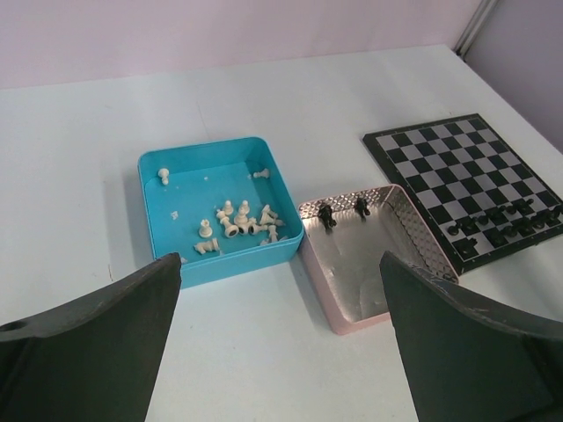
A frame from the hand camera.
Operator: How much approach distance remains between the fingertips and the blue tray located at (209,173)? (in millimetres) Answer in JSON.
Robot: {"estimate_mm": 301}
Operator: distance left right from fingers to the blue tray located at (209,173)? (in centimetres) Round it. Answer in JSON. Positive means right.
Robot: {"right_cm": -11}
